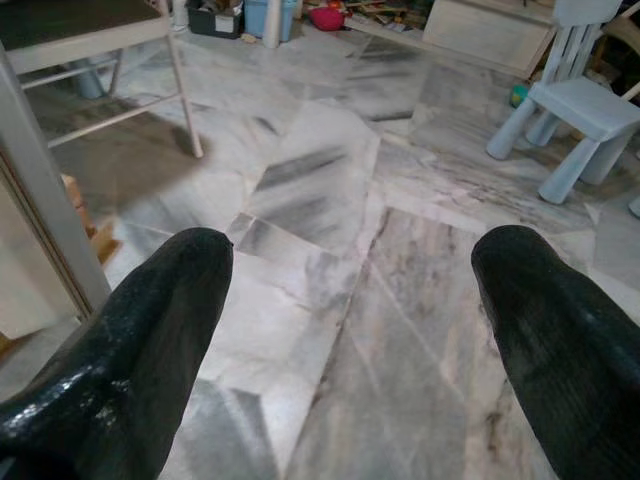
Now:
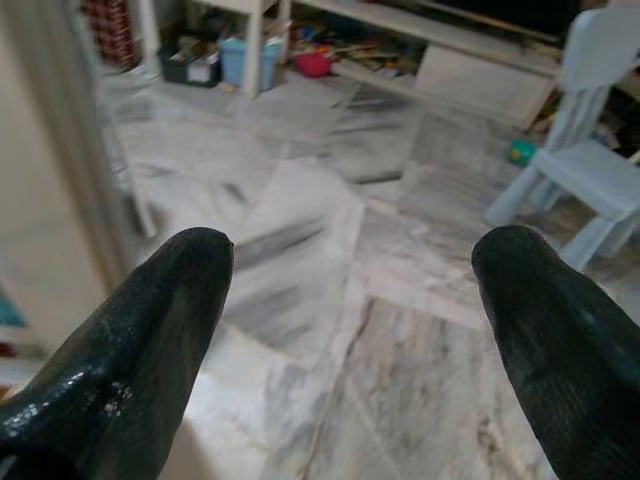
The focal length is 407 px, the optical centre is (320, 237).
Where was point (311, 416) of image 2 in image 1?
[344, 288]
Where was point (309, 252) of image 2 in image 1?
[334, 172]
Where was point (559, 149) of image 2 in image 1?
[553, 82]
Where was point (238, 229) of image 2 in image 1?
[272, 153]
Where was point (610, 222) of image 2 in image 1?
[596, 142]
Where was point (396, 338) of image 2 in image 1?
[411, 238]
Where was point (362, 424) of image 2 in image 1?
[385, 296]
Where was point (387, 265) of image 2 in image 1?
[401, 184]
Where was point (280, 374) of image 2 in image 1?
[316, 259]
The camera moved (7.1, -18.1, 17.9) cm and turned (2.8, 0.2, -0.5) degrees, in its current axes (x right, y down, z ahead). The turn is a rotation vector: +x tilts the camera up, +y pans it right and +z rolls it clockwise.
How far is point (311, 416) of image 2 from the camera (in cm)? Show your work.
In image 1: (344, 288)
Lens distortion: small
With the camera's turn undone = (344, 288) rotated by (-2.8, -0.2, 0.5) degrees = (342, 309)
Disparity in y = 309 - 416 = -107 px
Pixels from centre = 309 - 237 = 72 px
Depth = (focal length * move down - pixels from centre * move ahead) / disparity = (407 * (-18.1) - 72 * 17.9) / (-107) = (-7366.7 - 1288.8) / (-107) = -8655.5 / (-107) = 80.9 cm
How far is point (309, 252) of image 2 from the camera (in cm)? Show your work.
In image 1: (334, 172)
Lens distortion: small
With the camera's turn undone = (334, 172) rotated by (-2.8, -0.2, 0.5) degrees = (333, 192)
Disparity in y = 192 - 252 = -60 px
Pixels from centre = 192 - 237 = -45 px
Depth = (focal length * move down - pixels from centre * move ahead) / disparity = (407 * (-18.1) - (-45) * 17.9) / (-60) = (-7366.7 - (-805.5)) / (-60) = -6561.2 / (-60) = 109.4 cm
